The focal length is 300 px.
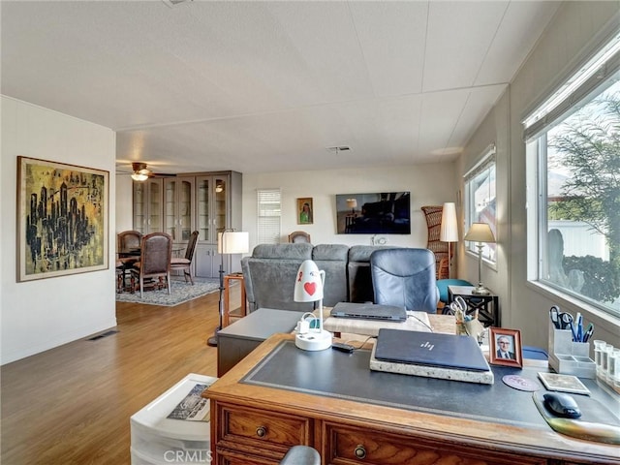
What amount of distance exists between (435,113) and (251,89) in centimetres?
191

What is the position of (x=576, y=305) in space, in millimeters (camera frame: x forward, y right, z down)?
(1440, 1284, 352)

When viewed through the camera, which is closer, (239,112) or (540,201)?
(540,201)

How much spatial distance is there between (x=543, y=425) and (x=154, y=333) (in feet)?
11.8

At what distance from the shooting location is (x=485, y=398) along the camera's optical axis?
778mm

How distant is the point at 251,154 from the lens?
5.04m

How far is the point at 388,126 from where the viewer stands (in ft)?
11.8

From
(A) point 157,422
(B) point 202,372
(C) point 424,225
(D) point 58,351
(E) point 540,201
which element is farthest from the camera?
(C) point 424,225

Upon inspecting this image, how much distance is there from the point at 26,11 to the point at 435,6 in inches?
85.1

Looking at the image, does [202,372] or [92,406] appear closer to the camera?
[92,406]

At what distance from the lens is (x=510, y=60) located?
6.86 feet

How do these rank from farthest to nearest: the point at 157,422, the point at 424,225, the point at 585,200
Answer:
the point at 424,225, the point at 585,200, the point at 157,422

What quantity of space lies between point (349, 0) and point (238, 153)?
12.1 feet

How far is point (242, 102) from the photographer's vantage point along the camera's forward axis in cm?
282

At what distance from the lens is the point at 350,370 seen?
3.08 ft

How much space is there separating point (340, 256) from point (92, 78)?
99.9 inches

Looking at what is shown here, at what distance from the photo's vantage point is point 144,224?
7.14 m

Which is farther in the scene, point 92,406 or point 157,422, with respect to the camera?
point 92,406

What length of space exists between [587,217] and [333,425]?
1612mm

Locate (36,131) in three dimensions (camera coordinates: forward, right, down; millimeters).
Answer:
(2859, -2613, -966)

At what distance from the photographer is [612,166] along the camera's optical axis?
129cm

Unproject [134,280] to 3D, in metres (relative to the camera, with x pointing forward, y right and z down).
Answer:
(5.83, -3.42, 0.93)

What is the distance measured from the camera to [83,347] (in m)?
3.01
